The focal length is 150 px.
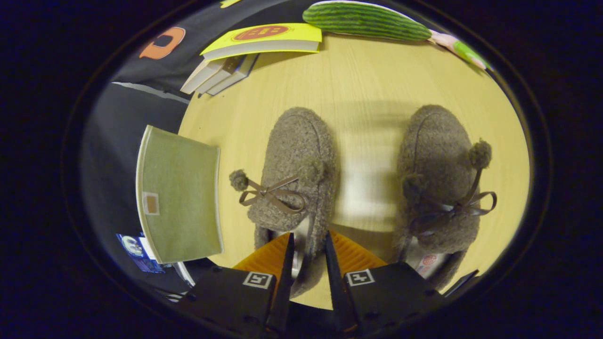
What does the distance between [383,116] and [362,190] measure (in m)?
0.110

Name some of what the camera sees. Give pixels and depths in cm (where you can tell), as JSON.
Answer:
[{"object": "wooden table", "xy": [367, 94], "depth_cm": 17.5}, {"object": "yellow book", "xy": [266, 40]}, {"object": "green striped cucumber-shaped plush", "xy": [365, 21]}, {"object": "green fabric storage box", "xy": [181, 193], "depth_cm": 20.5}]

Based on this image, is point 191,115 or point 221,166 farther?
point 191,115

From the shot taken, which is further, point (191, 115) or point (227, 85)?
point (191, 115)

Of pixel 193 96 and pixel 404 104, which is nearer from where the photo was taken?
pixel 404 104

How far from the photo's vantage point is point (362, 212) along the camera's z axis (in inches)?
6.30

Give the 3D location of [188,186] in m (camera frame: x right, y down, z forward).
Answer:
(-0.214, 0.023, 0.219)

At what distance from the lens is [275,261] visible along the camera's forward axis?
0.090 meters

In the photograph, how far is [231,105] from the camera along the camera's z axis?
314mm

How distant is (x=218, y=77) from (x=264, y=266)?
44.9 centimetres

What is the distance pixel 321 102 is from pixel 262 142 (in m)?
0.119

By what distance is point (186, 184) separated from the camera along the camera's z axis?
217 millimetres

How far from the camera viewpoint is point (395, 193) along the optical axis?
14.7cm

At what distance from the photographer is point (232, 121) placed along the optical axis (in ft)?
0.968

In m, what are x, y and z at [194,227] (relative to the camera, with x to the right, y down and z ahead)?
(-0.214, 0.114, 0.222)

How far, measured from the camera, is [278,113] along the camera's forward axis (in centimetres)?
23.8

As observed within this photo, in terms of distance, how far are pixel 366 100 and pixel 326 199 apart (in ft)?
0.526

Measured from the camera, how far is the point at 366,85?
17.7cm
